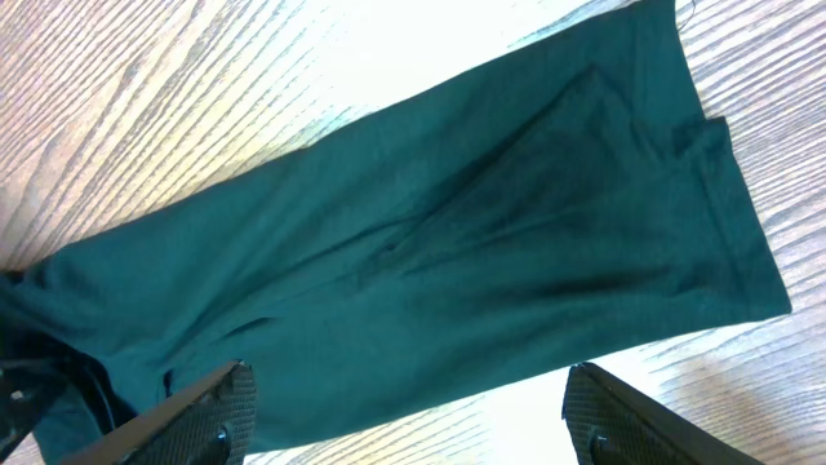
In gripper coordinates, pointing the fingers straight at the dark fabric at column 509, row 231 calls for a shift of 2.4 inches right and 1.5 inches down.
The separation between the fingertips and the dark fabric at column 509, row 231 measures 7.2 inches.
